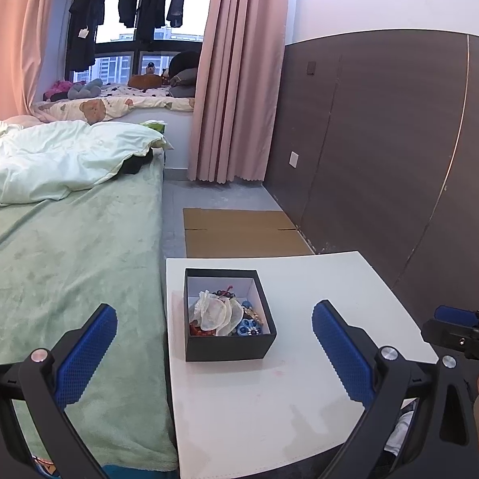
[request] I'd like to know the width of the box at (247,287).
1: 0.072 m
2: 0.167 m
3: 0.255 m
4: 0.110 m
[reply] 4: 0.110 m
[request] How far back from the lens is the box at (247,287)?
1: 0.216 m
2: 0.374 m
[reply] 2: 0.374 m
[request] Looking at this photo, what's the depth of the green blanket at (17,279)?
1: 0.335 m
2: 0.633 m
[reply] 1: 0.335 m
